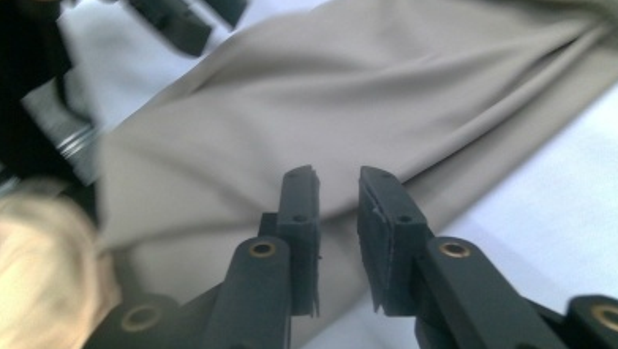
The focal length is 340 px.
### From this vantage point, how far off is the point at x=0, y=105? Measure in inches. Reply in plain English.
From the viewpoint of this photo, the point at x=0, y=105 is 14.2 in away.

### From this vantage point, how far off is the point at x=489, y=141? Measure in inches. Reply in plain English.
From the viewpoint of this photo, the point at x=489, y=141 is 5.2 in away.

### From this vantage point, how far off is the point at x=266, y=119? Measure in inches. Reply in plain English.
From the viewpoint of this photo, the point at x=266, y=119 is 6.8 in away.

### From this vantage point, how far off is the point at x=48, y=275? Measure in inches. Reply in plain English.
From the viewpoint of this photo, the point at x=48, y=275 is 8.8 in away.

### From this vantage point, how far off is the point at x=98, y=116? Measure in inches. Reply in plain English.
From the viewpoint of this photo, the point at x=98, y=116 is 7.8 in away.

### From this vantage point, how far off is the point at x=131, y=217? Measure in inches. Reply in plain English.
From the viewpoint of this photo, the point at x=131, y=217 is 6.2 in away.

